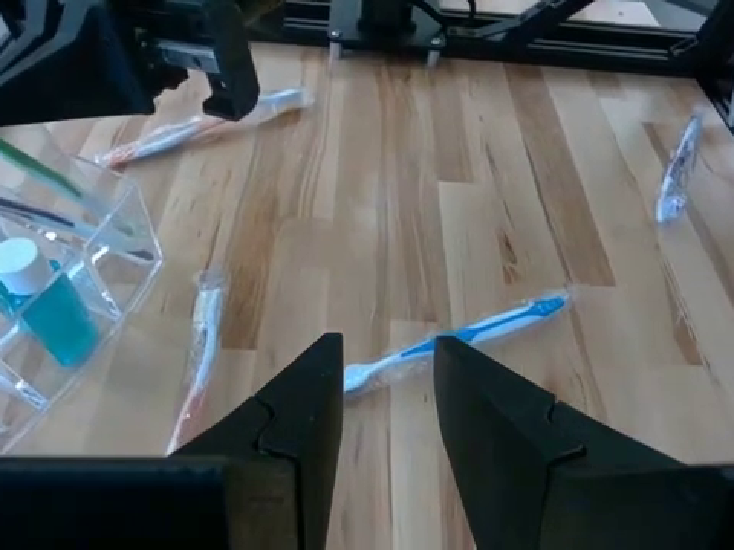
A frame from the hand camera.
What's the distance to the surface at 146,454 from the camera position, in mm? 280 mm.
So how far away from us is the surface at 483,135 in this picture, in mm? 489 mm.
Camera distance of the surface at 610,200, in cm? 45.0 cm.
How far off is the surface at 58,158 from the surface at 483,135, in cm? 38.6 cm.
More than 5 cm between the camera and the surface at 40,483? Nope.
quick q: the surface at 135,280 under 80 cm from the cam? Yep.
